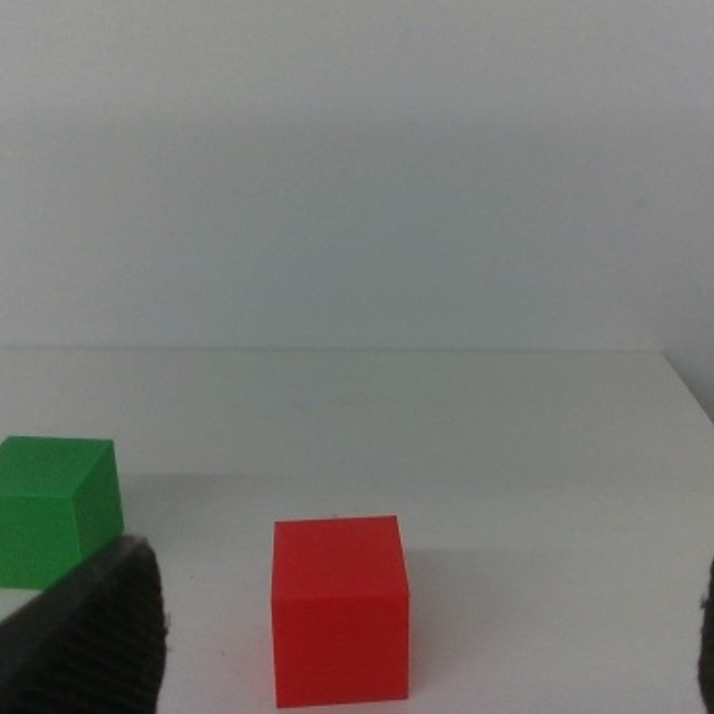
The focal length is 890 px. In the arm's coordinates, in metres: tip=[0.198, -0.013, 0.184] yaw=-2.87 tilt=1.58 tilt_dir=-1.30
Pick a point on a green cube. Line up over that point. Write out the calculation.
Green cube: at (38, 510)
Where the gripper would land: below the image
Offset right in the image ≈ -0.155 m
Offset up in the image ≈ 0.235 m
Image right, in the arm's axes = (cos(yaw), sin(yaw)) = (cos(-2.87), sin(-2.87)) = (-0.963, -0.268)
Image up, in the arm's axes = (-sin(yaw), cos(yaw)) = (0.268, -0.963)
Move = offset right × image right + offset up × image up = -0.155 × (-0.963, -0.268) + 0.235 × (0.268, -0.963) = (0.212, -0.185) m
New position = tip + move = (0.198, -0.013) + (0.212, -0.185) = (0.410, -0.198) m
Length of the move = √(0.212² + (-0.185)²) = 0.281 m
Lined up already (within 0.02 m)? 0.281 ≥ 0.02, so no
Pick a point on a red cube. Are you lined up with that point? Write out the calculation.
Red cube: at (342, 607)
Where the gripper would land: below the image
Offset right in the image ≈ -0.023 m
Offset up in the image ≈ 0.165 m
Image right, in the arm's axes = (cos(yaw), sin(yaw)) = (cos(-2.87), sin(-2.87)) = (-0.963, -0.268)
Image up, in the arm's axes = (-sin(yaw), cos(yaw)) = (0.268, -0.963)
Move = offset right × image right + offset up × image up = -0.023 × (-0.963, -0.268) + 0.165 × (0.268, -0.963) = (0.066, -0.153) m
New position = tip + move = (0.198, -0.013) + (0.066, -0.153) = (0.264, -0.166) m
Length of the move = √(0.066² + (-0.153)²) = 0.167 m
Lined up (within 0.02 m)? 0.167 ≥ 0.02, so no
